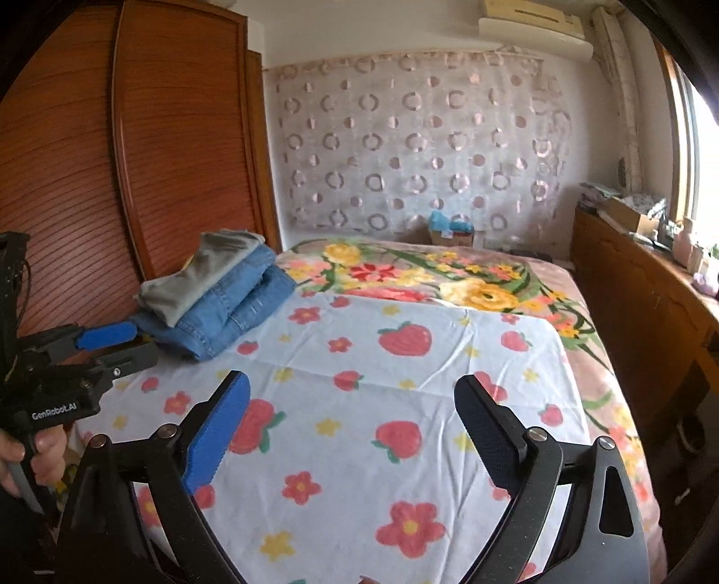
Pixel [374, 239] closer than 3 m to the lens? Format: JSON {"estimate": true}
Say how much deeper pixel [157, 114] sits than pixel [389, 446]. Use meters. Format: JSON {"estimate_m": 0.387}
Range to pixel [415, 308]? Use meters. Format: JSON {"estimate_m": 0.460}
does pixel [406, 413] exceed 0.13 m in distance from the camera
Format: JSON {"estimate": true}
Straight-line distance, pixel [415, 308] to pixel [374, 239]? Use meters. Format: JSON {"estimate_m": 1.825}
